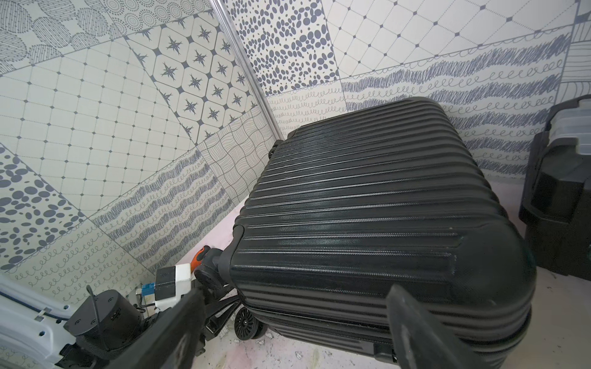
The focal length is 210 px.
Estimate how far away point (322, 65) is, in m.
0.612
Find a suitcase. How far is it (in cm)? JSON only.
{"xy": [372, 208], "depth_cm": 24.6}
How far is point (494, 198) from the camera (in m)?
0.208
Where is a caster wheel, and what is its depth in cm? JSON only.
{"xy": [247, 323], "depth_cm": 36.0}
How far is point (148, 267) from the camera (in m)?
0.699
